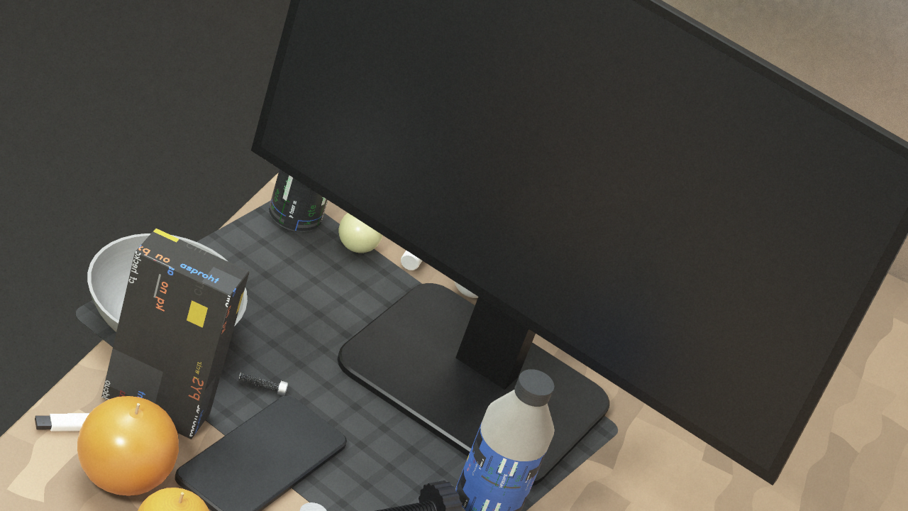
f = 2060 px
Distance from the box at pixel (175, 328) to the monitor at pixel (591, 210)? -> 0.36 m
Where along the depth axis is the box at pixel (175, 328), counting from the camera? -> 1.67 m
Give me the depth of the phone at pixel (262, 458). -> 1.73 m
Camera distance of the monitor at pixel (591, 210)? -> 1.72 m
depth from camera for the bolt at pixel (264, 383) -> 1.80 m
Can you see whether pixel (91, 338) or pixel (585, 128) is farther from the camera? -> pixel (91, 338)
Give an estimate of the distance between the phone at pixel (262, 458) and pixel (91, 248). -> 1.66 m
How far away does pixel (411, 249) sit from the point where this was shot? -> 1.85 m
